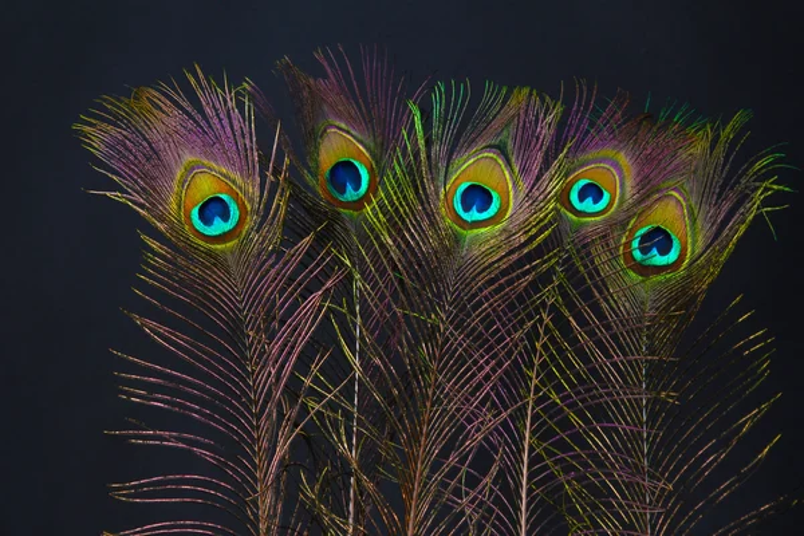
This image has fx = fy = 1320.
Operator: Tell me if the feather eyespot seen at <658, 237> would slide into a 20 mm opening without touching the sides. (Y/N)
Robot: N.
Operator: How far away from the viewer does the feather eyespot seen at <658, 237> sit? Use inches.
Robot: Its depth is about 24.8 in.
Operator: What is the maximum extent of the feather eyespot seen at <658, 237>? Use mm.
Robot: My estimate is 43 mm.
